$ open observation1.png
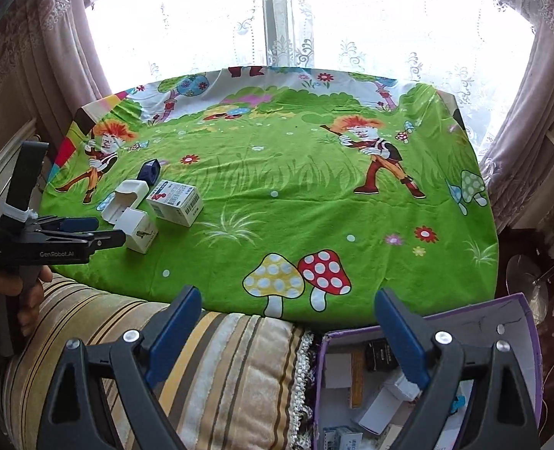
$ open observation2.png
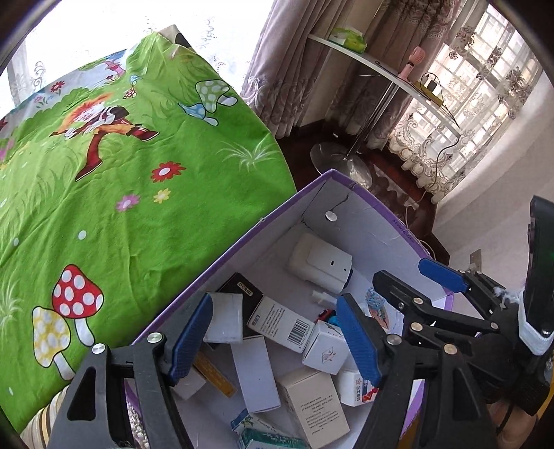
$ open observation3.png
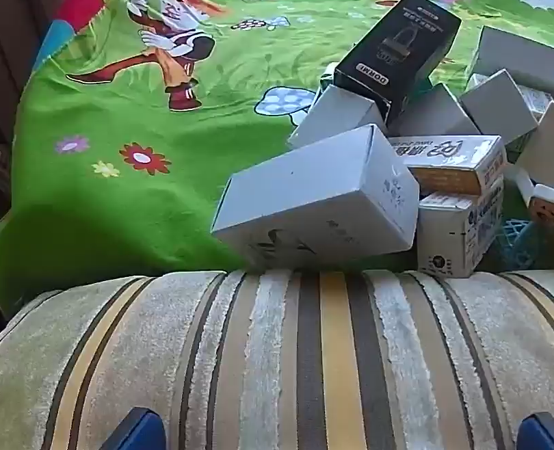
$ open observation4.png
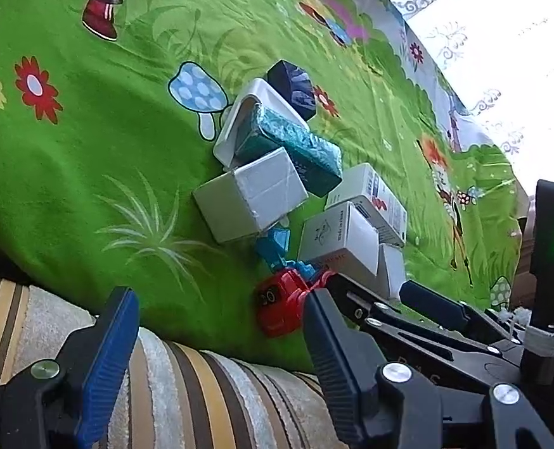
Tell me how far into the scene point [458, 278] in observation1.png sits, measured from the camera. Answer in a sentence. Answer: In camera coordinates, point [458, 278] in observation1.png has a depth of 222 mm.
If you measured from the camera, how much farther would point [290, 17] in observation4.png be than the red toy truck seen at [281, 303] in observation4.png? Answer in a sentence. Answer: Point [290, 17] in observation4.png sits deeper in the scene than the red toy truck seen at [281, 303] in observation4.png, by 196 mm.
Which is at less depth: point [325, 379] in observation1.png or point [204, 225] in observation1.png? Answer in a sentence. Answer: Measured from the camera, the closer of point [325, 379] in observation1.png and point [204, 225] in observation1.png is point [325, 379] in observation1.png.
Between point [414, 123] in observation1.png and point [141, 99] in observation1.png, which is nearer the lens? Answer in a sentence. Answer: Looking at point [141, 99] in observation1.png and point [414, 123] in observation1.png, the camera sits closer to point [414, 123] in observation1.png.
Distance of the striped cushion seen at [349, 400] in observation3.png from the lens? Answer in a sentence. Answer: The striped cushion seen at [349, 400] in observation3.png sits 106 mm from the camera.
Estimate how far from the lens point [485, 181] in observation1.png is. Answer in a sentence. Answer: The camera sees point [485, 181] in observation1.png at a depth of 667 mm.
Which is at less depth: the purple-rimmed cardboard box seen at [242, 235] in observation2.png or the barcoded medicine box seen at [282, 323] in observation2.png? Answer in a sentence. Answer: In the comparison between the purple-rimmed cardboard box seen at [242, 235] in observation2.png and the barcoded medicine box seen at [282, 323] in observation2.png, the closer to the camera is the purple-rimmed cardboard box.
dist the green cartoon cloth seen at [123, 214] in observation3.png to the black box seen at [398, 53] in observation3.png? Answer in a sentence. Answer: As the crow flies, the green cartoon cloth seen at [123, 214] in observation3.png to the black box seen at [398, 53] in observation3.png is 179 mm.
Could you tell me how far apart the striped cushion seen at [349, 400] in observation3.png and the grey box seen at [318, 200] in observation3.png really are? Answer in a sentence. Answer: The estimated distance from the grey box seen at [318, 200] in observation3.png to the striped cushion seen at [349, 400] in observation3.png is 74 mm.
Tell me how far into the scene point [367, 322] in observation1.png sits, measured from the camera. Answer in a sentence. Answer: The depth of point [367, 322] in observation1.png is 218 mm.
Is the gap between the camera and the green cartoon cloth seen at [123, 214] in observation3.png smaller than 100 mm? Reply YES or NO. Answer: NO
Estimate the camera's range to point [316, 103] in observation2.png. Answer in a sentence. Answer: From the lens, point [316, 103] in observation2.png is about 1101 mm away.
